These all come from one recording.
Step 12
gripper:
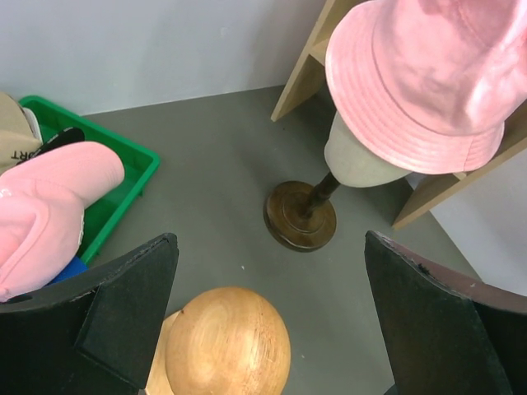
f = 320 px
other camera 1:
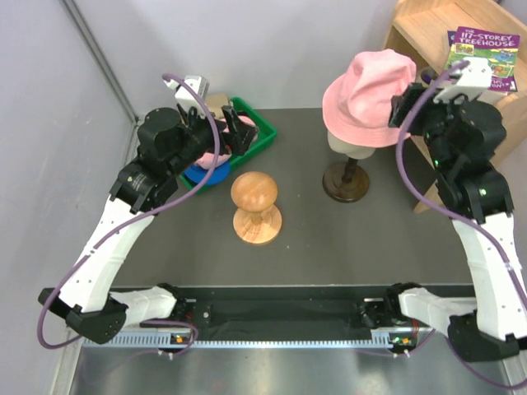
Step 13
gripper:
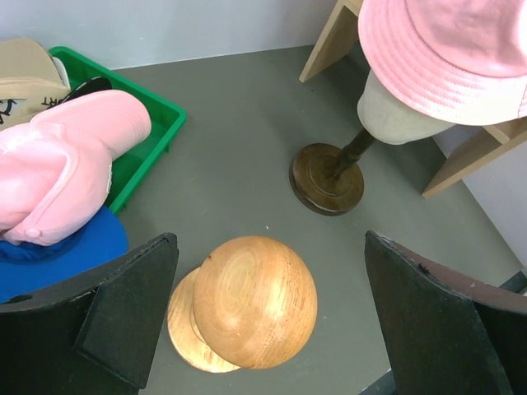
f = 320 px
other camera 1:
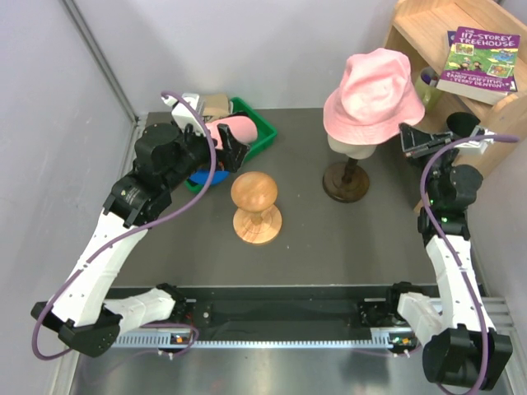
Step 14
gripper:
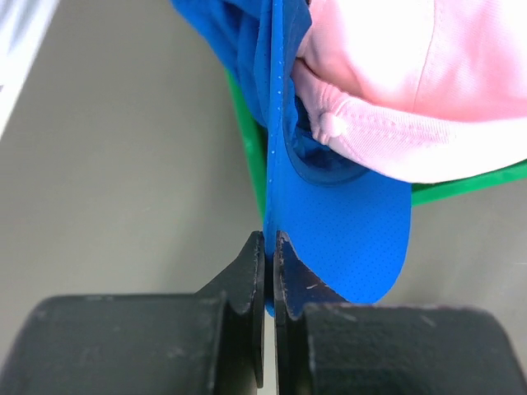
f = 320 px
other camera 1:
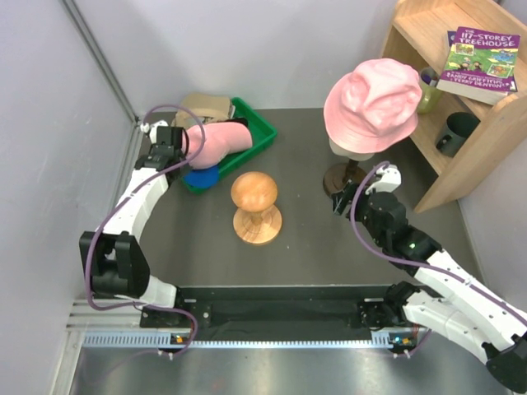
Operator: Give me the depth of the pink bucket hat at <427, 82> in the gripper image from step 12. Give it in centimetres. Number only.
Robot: 29.2
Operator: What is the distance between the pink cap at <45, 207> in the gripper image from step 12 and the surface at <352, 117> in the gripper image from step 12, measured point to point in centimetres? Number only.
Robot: 35.7
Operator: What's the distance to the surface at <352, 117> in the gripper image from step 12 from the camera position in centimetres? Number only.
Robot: 34.4
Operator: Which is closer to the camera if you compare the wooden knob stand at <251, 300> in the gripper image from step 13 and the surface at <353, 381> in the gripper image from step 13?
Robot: wooden knob stand at <251, 300> in the gripper image from step 13
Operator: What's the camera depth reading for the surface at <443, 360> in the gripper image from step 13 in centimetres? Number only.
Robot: 8.1
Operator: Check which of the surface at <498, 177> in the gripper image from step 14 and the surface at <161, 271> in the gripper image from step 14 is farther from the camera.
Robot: surface at <161, 271> in the gripper image from step 14
